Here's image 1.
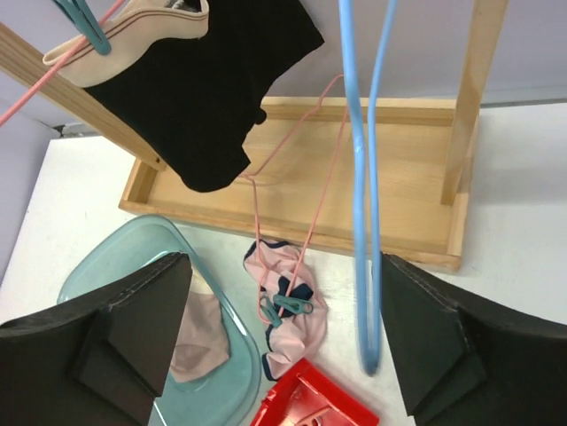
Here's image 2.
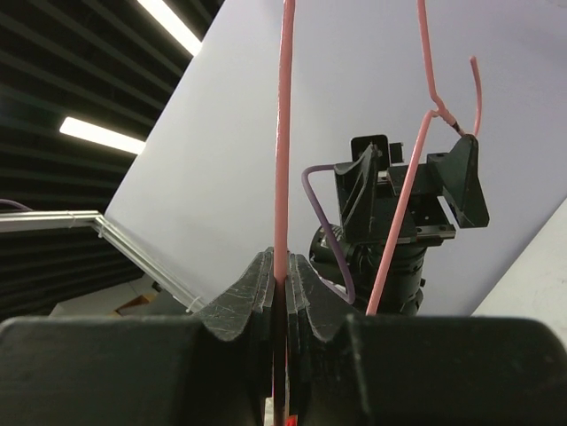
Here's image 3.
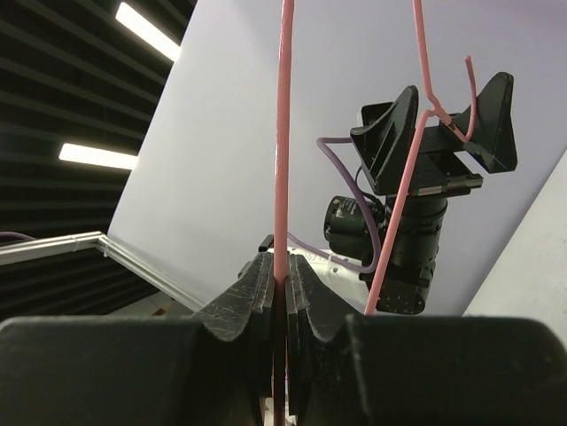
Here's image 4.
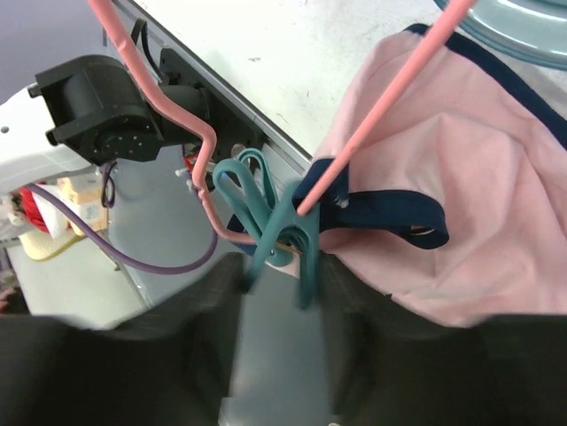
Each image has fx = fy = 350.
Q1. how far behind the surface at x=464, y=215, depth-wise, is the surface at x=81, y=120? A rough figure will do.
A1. 84 mm

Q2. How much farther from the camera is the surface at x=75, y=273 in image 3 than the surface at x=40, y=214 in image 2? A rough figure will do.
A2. 1963 mm

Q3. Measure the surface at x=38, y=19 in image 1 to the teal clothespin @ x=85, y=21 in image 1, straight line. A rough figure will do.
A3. 346 mm

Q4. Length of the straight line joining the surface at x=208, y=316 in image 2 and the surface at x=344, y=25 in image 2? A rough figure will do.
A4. 894 mm

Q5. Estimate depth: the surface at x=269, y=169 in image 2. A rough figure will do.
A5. 865 mm

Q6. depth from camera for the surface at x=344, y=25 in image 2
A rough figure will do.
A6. 822 mm

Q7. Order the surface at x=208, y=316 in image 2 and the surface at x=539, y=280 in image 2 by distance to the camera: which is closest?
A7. The surface at x=208, y=316 in image 2

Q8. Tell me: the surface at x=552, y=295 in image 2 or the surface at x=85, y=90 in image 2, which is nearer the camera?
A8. The surface at x=552, y=295 in image 2

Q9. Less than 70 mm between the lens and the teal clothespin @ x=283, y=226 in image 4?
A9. No

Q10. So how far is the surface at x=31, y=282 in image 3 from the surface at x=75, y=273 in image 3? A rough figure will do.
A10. 381 mm

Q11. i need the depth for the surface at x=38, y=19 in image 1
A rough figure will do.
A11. 521 mm

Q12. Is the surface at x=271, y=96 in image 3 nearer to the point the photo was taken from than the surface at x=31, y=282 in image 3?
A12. Yes

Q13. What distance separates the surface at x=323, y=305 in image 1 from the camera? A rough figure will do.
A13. 505 mm

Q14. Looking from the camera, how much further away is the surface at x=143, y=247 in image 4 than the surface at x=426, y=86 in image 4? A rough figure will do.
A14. 483 mm

